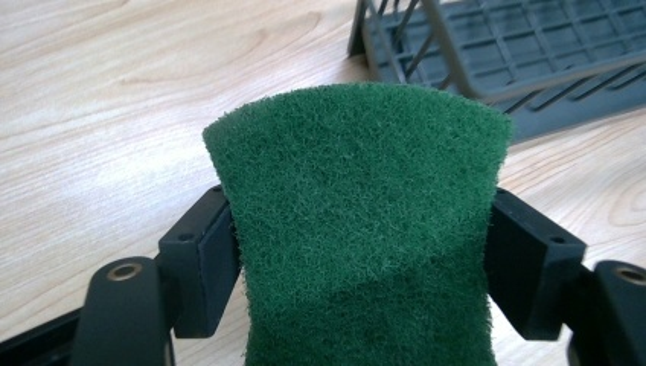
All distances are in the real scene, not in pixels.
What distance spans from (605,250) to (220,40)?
0.960 ft

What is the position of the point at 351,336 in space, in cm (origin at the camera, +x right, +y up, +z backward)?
(0.6, -3.6, -7.7)

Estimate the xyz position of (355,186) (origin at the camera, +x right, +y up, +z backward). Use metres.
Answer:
(0.007, -0.001, -0.072)

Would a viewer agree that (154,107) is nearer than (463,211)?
No

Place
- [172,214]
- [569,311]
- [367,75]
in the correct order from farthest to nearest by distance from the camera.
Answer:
[367,75] → [172,214] → [569,311]

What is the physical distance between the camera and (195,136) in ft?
0.671

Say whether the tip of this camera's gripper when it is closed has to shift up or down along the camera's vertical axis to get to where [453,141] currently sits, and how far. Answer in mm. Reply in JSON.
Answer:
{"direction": "up", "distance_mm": 17}

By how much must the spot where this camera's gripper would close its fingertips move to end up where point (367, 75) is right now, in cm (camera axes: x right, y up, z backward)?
(2.1, 8.2, -11.5)

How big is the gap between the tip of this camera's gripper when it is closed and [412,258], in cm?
4.2

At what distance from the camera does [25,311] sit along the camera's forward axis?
0.172 metres

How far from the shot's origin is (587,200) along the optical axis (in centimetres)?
22.4

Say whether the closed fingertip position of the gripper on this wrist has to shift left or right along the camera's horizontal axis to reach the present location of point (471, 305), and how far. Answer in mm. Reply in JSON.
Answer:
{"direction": "right", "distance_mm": 25}

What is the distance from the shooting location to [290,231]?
7.4 cm

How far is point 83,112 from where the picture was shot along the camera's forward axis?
0.657 ft

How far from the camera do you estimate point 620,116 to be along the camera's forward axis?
0.799 ft

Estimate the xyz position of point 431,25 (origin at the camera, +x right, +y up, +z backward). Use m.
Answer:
(0.041, 0.060, -0.125)

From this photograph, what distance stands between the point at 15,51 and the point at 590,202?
386mm

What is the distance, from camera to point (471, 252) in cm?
7.7

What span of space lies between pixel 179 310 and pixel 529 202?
22.6cm

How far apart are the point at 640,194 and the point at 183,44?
33.1 cm

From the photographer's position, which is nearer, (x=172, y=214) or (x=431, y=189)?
(x=431, y=189)

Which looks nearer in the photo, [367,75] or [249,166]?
[249,166]

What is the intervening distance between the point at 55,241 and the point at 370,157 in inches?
7.73

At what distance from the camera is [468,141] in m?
0.072

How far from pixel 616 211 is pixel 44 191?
0.361 m

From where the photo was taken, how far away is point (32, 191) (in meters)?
0.186

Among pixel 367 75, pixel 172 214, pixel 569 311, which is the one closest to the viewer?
pixel 569 311
